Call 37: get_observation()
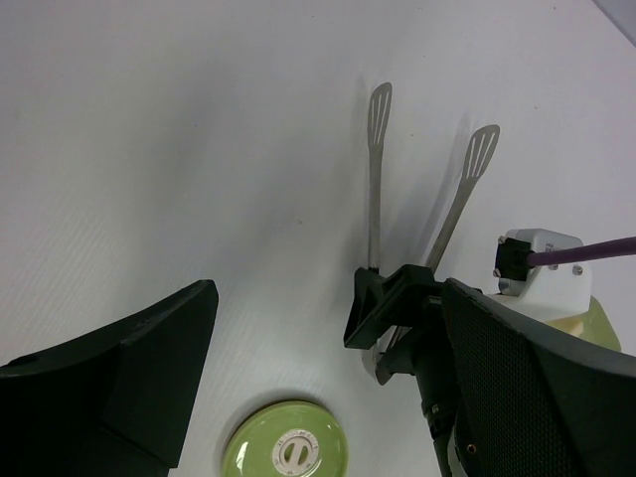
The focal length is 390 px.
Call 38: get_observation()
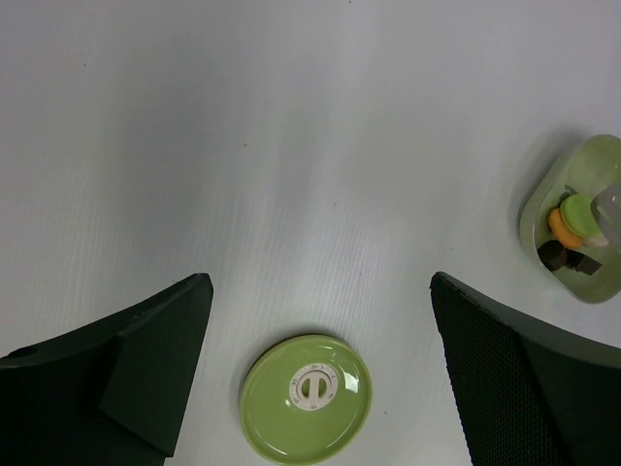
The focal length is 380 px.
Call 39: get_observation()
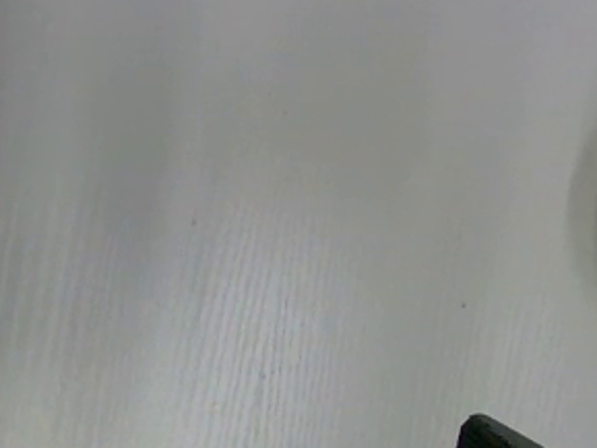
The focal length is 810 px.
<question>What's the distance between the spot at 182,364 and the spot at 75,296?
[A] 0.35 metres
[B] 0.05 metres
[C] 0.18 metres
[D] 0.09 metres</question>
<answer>B</answer>
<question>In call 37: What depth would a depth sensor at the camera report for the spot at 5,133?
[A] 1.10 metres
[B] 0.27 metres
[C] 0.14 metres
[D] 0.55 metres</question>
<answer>B</answer>
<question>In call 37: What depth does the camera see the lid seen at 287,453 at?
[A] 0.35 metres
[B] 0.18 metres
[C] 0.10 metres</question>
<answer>A</answer>
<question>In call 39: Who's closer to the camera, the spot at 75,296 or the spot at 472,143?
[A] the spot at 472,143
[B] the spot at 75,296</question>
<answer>B</answer>
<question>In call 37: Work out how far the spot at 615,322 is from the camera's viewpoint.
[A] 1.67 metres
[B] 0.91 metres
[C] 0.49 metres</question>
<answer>C</answer>
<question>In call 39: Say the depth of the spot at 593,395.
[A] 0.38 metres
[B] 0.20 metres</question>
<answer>A</answer>
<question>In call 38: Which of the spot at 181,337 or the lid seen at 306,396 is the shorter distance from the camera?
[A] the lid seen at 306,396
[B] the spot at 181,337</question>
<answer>B</answer>
